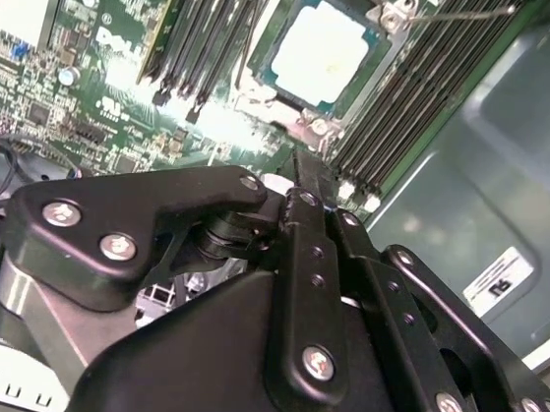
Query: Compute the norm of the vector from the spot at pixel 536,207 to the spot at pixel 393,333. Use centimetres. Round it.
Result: 12
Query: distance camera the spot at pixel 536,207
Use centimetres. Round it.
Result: 16
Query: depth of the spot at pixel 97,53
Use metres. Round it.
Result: 0.22
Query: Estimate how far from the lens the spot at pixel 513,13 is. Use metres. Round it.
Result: 0.21
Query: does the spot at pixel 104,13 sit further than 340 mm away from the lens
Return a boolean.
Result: false
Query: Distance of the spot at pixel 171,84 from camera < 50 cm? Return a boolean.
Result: true
